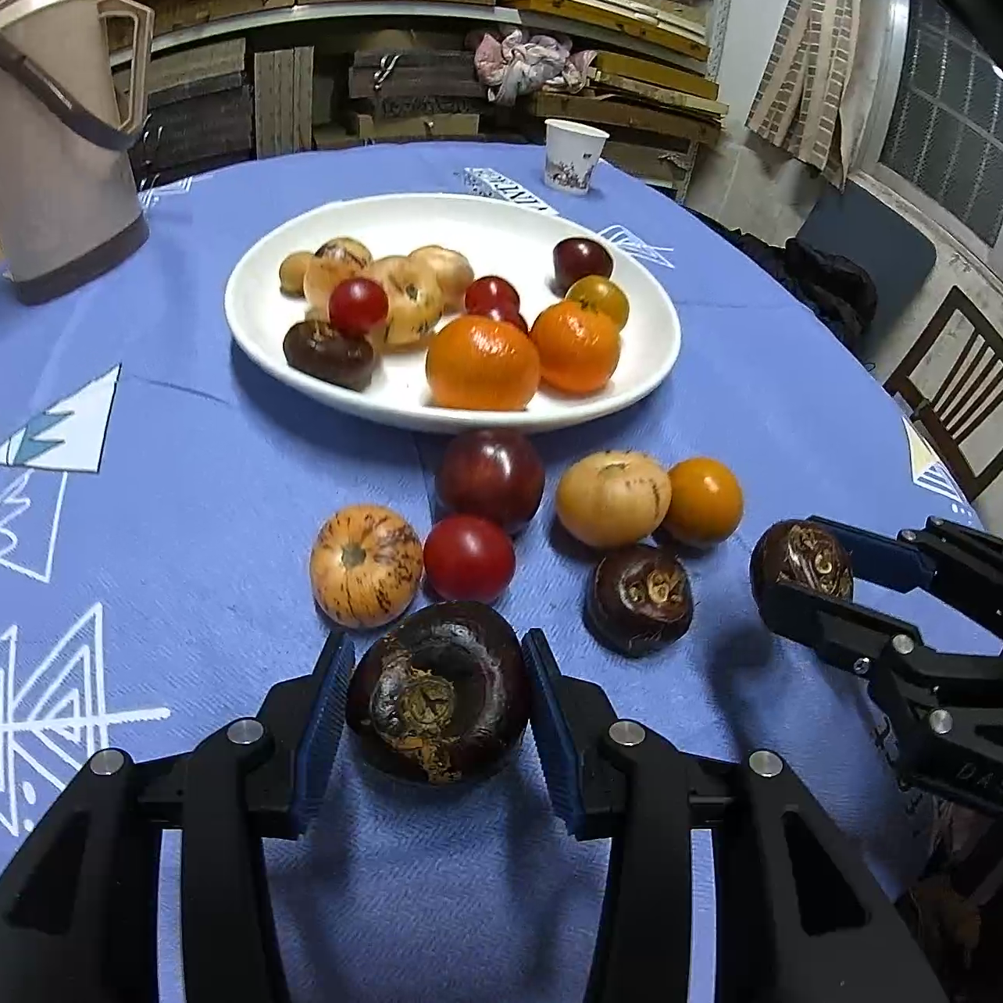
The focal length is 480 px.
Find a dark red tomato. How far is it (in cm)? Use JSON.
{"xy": [489, 476], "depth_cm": 16.5}
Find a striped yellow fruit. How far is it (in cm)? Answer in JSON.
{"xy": [366, 564], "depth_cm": 14.8}
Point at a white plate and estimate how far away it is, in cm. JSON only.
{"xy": [659, 355], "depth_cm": 22.1}
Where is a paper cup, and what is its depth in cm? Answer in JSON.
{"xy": [575, 156], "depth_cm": 40.1}
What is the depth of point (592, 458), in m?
0.169
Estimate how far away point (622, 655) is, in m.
0.162
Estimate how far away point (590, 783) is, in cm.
6.9
